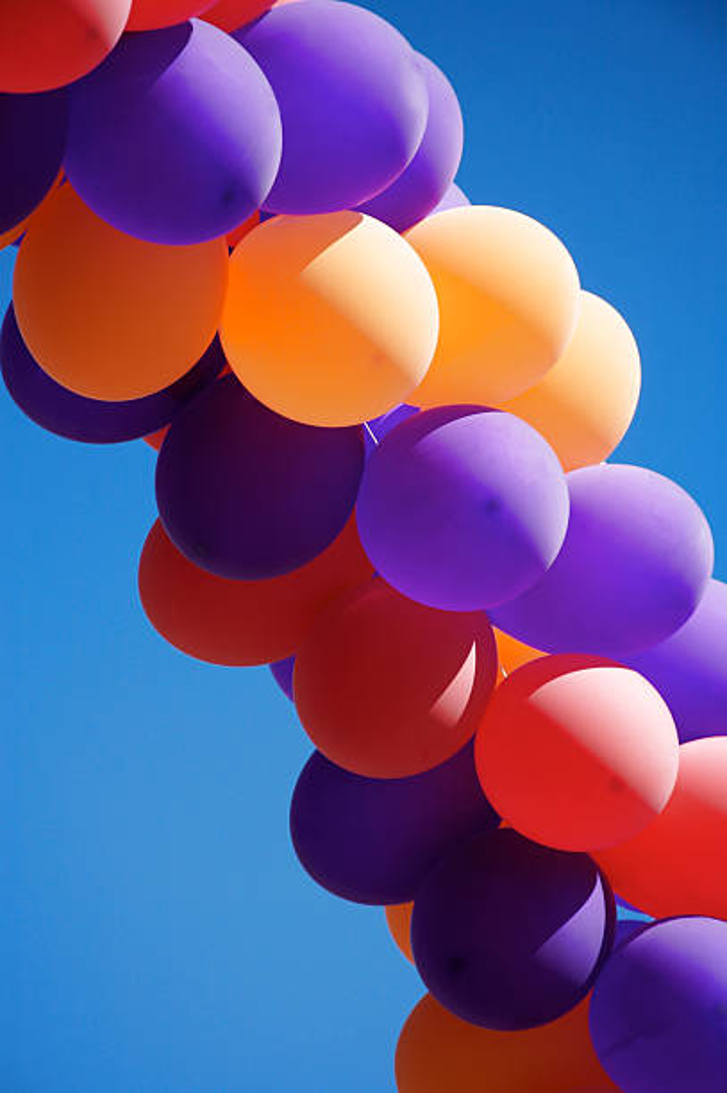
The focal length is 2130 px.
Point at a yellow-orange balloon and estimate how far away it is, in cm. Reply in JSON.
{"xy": [495, 1056], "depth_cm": 272.7}
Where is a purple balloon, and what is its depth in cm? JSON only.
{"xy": [174, 134], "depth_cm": 243.3}
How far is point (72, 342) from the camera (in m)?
2.551
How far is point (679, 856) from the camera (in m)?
2.697
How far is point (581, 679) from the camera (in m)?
2.639
